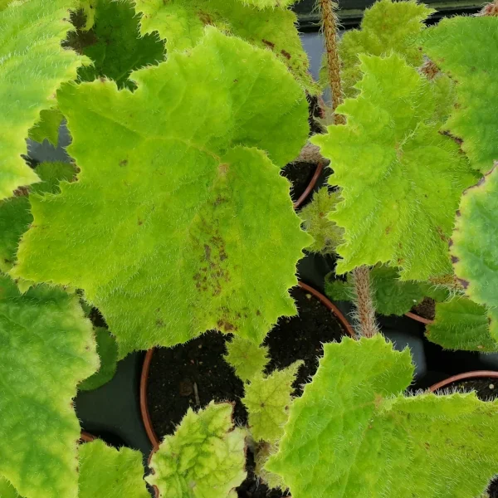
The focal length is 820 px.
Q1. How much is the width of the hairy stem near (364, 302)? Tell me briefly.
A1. The hairy stem near (364, 302) is approximately 0.9 centimeters in width.

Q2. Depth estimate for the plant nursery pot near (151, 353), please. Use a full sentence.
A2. The range from the camera to the plant nursery pot near (151, 353) is 45.8 centimeters.

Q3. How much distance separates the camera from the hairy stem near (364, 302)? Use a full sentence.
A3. The scene depth at the hairy stem near (364, 302) is 40.1 centimeters.

